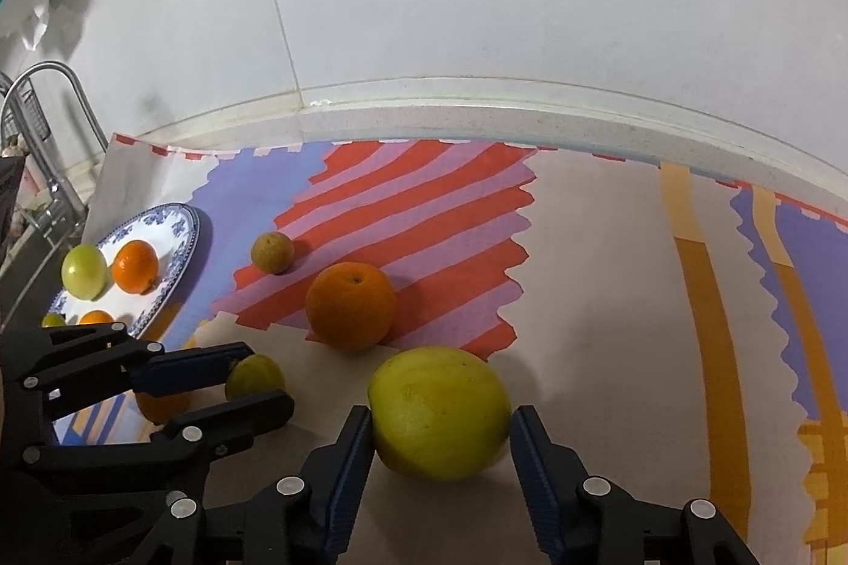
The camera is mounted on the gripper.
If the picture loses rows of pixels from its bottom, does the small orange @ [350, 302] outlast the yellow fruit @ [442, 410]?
Yes.

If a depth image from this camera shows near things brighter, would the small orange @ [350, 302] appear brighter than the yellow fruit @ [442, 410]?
No.

